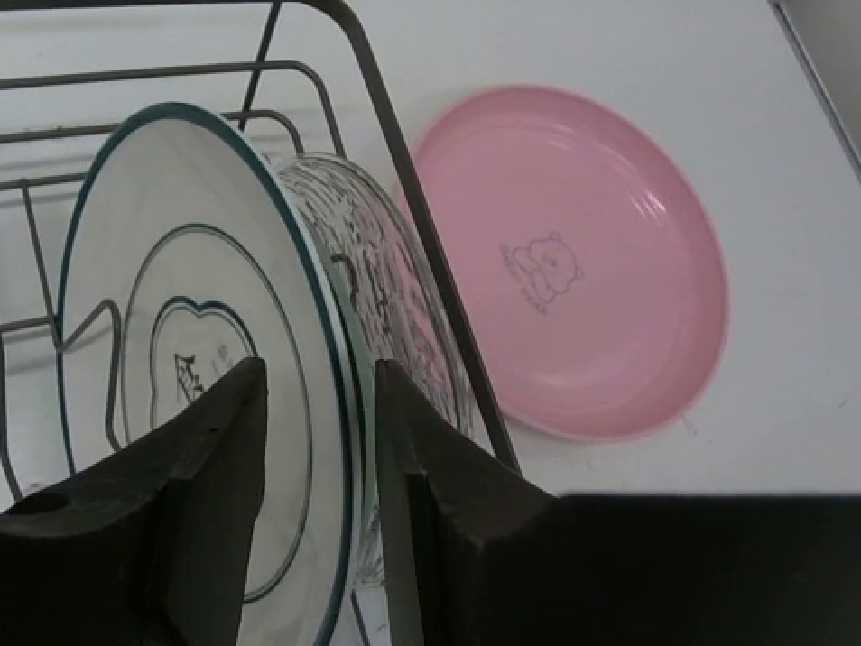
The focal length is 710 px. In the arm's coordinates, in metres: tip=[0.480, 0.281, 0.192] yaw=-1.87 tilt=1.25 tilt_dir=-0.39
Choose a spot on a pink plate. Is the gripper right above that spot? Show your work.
Pink plate: at (580, 240)
Going straight down, the gripper lands at: (305, 389)
Error right in the picture ≈ 0.189 m
Error up in the picture ≈ 0.134 m
Picture right, in the arm's axes = (cos(yaw), sin(yaw)) = (cos(-1.87), sin(-1.87)) = (-0.295, -0.956)
Picture up, in the arm's axes = (-sin(yaw), cos(yaw)) = (0.956, -0.295)
Move = error right × picture right + error up × picture up = 0.189 × (-0.295, -0.956) + 0.134 × (0.956, -0.295) = (0.072, -0.220) m
New position = tip + move = (0.480, 0.281) + (0.072, -0.220) = (0.552, 0.061) m
Distance to move = √(0.072² + (-0.220)²) = 0.231 m
Lined up (within 0.02 m)? 0.231 ≥ 0.02, so no
